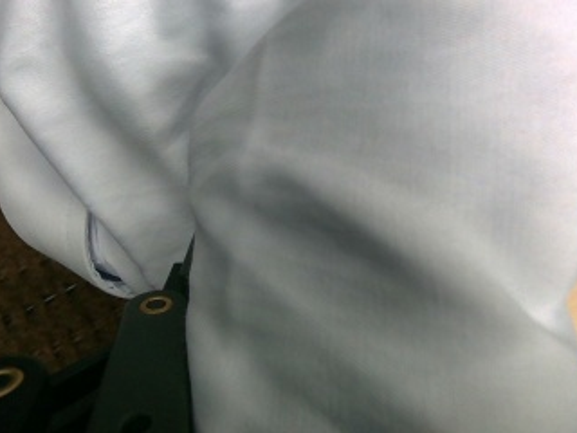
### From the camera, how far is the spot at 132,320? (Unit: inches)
2.9 inches

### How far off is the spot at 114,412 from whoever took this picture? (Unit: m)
0.054 metres

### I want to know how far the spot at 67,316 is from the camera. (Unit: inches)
8.5 inches

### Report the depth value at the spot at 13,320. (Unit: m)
0.210 metres

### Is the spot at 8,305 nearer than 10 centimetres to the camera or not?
No

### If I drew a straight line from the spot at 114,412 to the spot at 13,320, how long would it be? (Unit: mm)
207 millimetres

